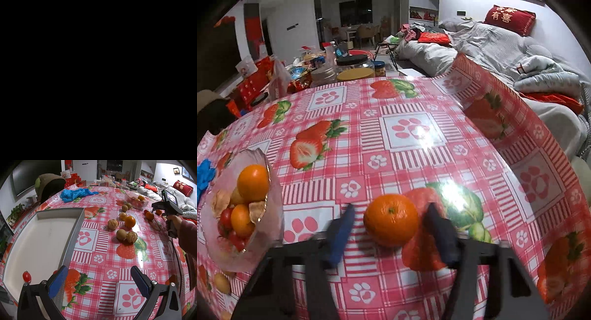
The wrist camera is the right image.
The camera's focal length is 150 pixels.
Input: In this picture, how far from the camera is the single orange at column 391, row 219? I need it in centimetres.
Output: About 9.3 centimetres.
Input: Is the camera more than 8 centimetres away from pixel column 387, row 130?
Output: yes
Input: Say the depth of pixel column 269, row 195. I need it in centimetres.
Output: Roughly 8.7 centimetres from the viewpoint.
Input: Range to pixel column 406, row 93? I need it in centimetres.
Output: Approximately 25.1 centimetres.
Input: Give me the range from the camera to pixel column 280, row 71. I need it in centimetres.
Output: 35.7 centimetres from the camera.
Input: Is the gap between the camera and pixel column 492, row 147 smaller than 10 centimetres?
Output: no
